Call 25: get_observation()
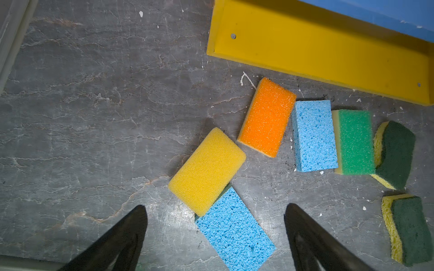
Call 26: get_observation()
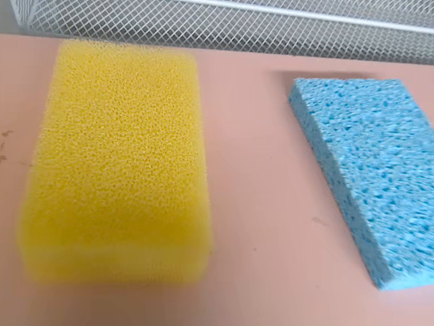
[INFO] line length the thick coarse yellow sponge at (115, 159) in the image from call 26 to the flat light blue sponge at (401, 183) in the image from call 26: 138 mm
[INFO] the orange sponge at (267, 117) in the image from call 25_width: 73 mm
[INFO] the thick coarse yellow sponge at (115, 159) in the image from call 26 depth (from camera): 154 mm
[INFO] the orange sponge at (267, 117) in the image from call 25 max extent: 115 mm
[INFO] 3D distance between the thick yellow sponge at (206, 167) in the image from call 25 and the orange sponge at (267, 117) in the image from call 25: 130 mm
